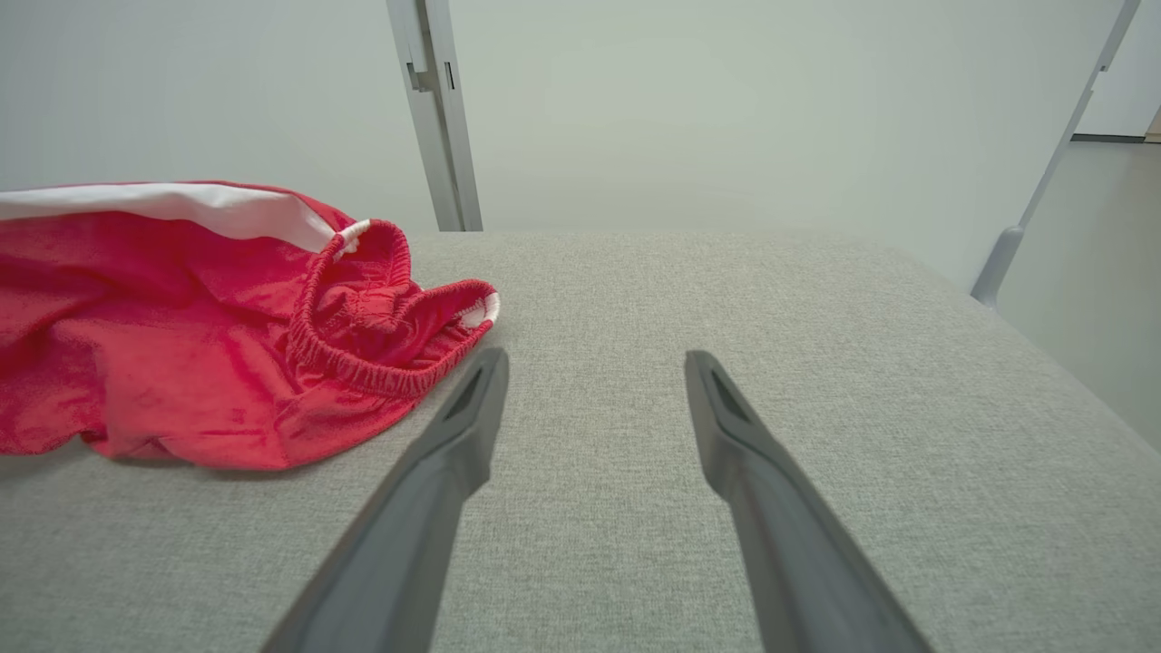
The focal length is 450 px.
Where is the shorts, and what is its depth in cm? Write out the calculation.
Pixel: (180, 345)
Endpoints: (250, 185), (250, 470)
Size in the image = 470 - 185 = 285 px
Real size: about 13.9 cm
Distance = focal length * real size / size in the image = 450 * 13.9 / 285 = 21.9 cm
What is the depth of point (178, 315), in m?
0.242
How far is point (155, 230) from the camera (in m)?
0.229
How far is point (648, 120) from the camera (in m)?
0.678
